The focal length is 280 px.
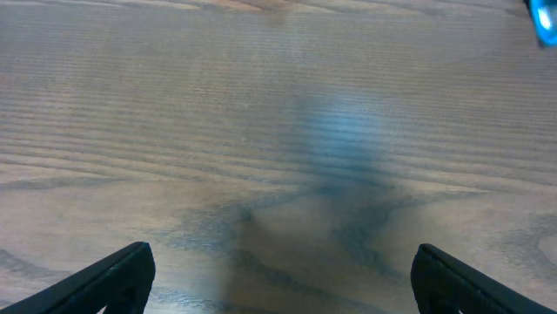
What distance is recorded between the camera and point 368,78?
23.9 cm

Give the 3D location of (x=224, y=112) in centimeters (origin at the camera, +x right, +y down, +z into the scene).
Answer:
(-4.4, -3.5, 22.5)

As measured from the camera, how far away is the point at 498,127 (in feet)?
0.714

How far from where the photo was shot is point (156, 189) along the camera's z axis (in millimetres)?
198

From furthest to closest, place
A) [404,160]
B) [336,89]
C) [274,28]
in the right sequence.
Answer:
1. [274,28]
2. [336,89]
3. [404,160]

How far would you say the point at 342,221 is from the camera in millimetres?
188

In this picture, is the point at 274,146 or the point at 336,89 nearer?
the point at 274,146

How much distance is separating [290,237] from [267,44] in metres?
0.171

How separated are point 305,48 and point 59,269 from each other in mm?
246

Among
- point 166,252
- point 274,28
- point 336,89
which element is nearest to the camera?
point 166,252

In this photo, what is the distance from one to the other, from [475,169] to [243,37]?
0.723ft

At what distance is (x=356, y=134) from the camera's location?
0.216 m

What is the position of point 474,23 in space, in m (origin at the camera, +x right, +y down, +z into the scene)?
(0.185, -0.128, 0.266)

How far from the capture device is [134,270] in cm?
8.4

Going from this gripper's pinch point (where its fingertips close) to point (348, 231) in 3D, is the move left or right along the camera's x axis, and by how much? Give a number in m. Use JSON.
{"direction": "right", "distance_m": 0.045}

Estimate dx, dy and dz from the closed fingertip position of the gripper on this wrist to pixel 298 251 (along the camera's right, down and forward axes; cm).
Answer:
(1.2, 2.6, 8.5)

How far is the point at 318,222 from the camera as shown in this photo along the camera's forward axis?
0.188 metres

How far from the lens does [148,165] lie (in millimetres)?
206

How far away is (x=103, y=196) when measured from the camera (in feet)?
0.644

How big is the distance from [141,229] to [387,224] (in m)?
0.164

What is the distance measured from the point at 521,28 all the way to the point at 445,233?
222mm

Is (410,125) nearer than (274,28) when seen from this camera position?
Yes

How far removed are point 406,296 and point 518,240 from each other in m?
0.086

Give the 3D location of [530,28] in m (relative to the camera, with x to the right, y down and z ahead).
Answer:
(0.234, -0.121, 0.262)

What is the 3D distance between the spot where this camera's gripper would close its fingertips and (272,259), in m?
0.089

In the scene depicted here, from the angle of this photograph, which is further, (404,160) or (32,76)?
(32,76)

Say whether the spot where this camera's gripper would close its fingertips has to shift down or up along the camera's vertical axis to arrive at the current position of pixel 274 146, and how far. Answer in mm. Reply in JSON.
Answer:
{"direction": "up", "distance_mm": 42}
